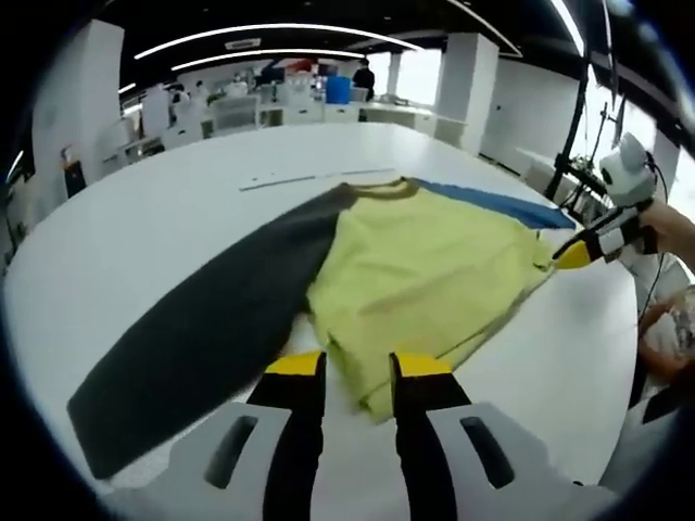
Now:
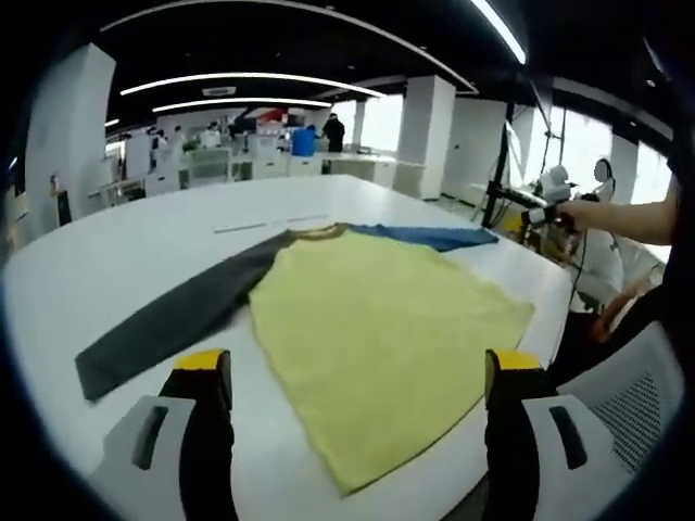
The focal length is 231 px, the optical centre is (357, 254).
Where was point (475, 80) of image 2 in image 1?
[520, 44]
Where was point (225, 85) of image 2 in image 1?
[249, 37]
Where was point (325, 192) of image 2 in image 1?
[377, 141]
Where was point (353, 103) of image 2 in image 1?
[387, 55]
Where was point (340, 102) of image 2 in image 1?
[373, 53]
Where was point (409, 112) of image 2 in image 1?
[450, 68]
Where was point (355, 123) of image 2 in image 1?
[390, 74]
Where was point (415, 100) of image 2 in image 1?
[456, 56]
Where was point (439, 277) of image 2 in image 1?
[549, 275]
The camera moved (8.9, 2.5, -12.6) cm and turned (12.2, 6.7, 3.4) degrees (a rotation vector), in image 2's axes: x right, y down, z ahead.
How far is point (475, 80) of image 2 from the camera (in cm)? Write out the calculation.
Match in image 1: (520, 44)
Lens distortion: too large to triangulate
Depth ≈ 320.9 cm
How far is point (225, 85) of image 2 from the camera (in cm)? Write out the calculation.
Match in image 1: (249, 37)
Lens distortion: too large to triangulate
Depth ≈ 402.2 cm
